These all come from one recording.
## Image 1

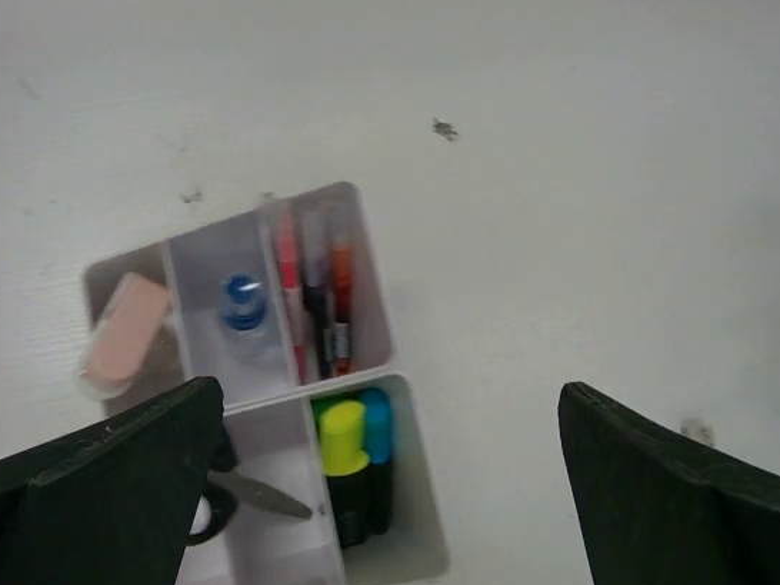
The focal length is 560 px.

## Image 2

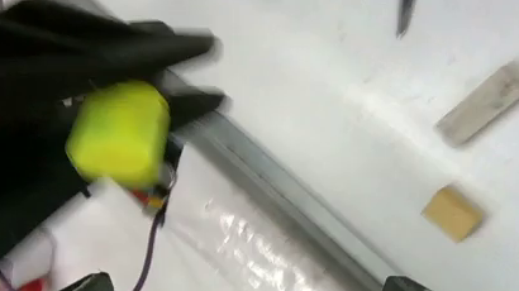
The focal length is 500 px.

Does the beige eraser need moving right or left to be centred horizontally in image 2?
left
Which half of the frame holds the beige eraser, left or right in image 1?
left
